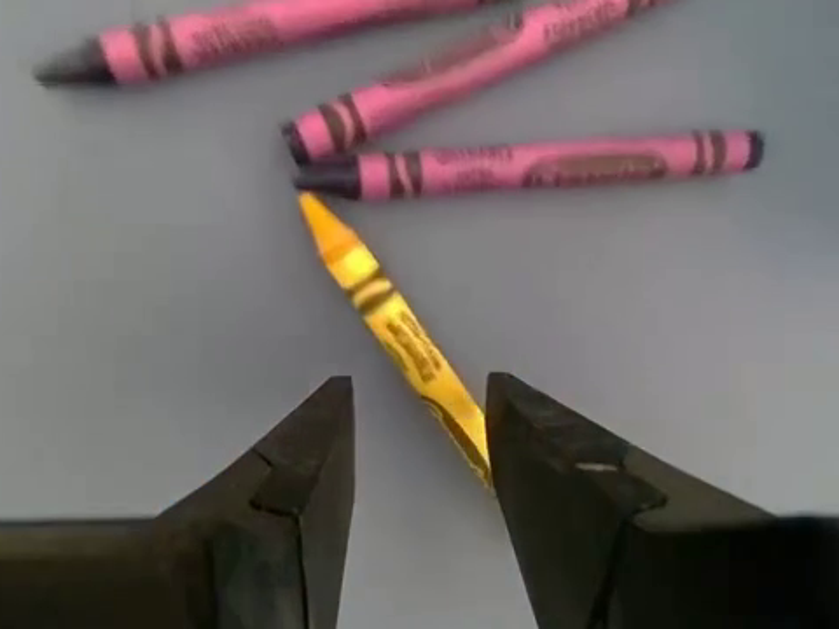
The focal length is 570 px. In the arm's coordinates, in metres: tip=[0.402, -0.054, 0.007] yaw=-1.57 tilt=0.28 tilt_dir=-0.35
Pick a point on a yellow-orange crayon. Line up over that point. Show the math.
Yellow-orange crayon: at (392, 324)
Spot straight below the gripper: (411, 401)
Gap right in the picture ≈ -0.005 m
Gap up in the picture ≈ 0.016 m
Picture right, in the arm's axes = (cos(yaw), sin(yaw)) = (cos(-1.57), sin(-1.57)) = (0.001, -1.000)
Picture up, in the arm's axes = (-sin(yaw), cos(yaw)) = (1.000, 0.001)
Move = gap right × picture right + gap up × picture up = -0.005 × (0.001, -1.000) + 0.016 × (1.000, 0.001) = (0.016, 0.005) m
New position = tip + move = (0.402, -0.054) + (0.016, 0.005) = (0.418, -0.049) m
Distance to move = √(0.016² + 0.005²) = 0.017 m
Lined up already (within 0.02 m)? 0.017 < 0.02, so yes
